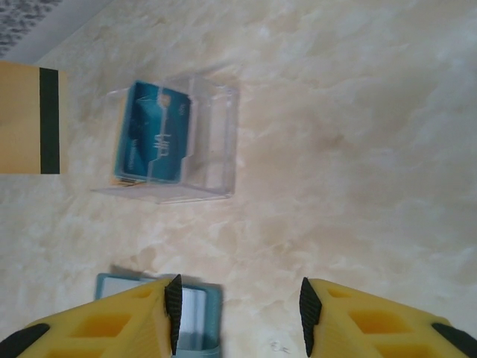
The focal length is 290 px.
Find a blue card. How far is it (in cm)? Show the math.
Location: (153, 134)
Opposite edges: (122, 127), (187, 141)
Apparent size = sqrt((187 - 122)^2 + (141 - 127)^2) = 66 px
Physical size ≈ 5.9 cm
Distance from the camera = focal length * physical size / apparent size = 290 * 5.9 / 66 = 25.9 cm
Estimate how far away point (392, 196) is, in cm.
18.9
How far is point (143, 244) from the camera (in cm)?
30.7
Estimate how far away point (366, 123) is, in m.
0.209
